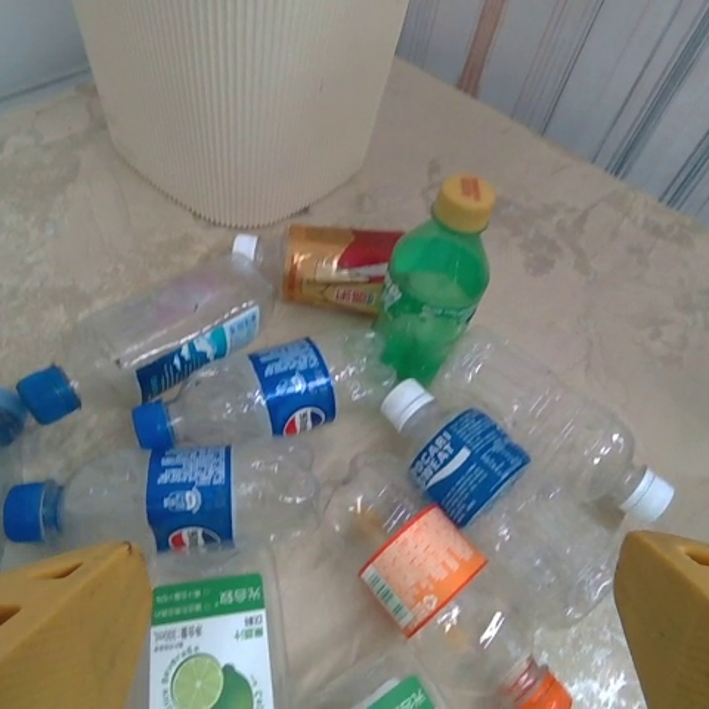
Input: If the green bottle at x=439, y=269 should be pushed away from the Pocari Sweat bottle at x=139, y=346, do the fingers go on its left or right side in the camera image?
[A] left [B] right
Output: A
Input: If the gripper and the Pocari Sweat bottle at x=139, y=346 were listed in the camera's left-to-right order, would the Pocari Sweat bottle at x=139, y=346 come last?
[A] no [B] yes
Output: A
